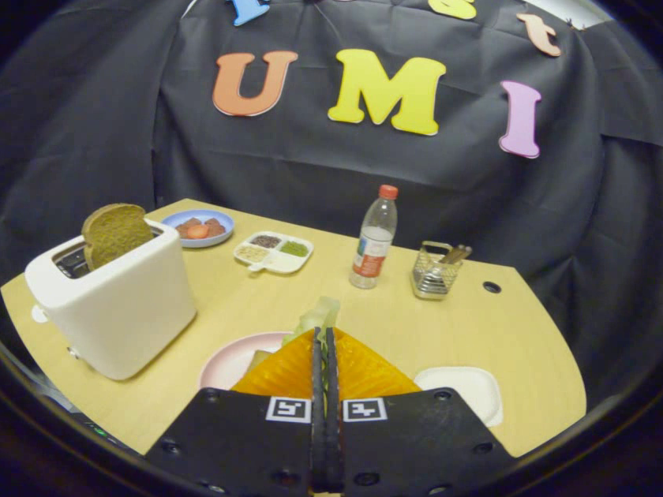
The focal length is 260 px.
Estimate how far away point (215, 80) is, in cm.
74.0
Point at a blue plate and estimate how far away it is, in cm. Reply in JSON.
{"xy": [202, 213], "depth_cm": 66.5}
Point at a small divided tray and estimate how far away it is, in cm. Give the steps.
Location: (258, 252)
Edge pixels: (234, 249), (311, 254)
Size in the image = √((311 − 234)² + (254 − 249)²) = 77 px
True size ≈ 17.5 cm
Distance = focal length × true size ÷ size in the image = 260 × 17.5 ÷ 77 = 59.1 cm
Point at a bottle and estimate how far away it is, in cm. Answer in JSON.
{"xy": [380, 215], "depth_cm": 44.4}
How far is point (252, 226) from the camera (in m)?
0.701
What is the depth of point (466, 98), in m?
0.649
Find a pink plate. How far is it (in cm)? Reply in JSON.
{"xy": [226, 365], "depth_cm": 23.9}
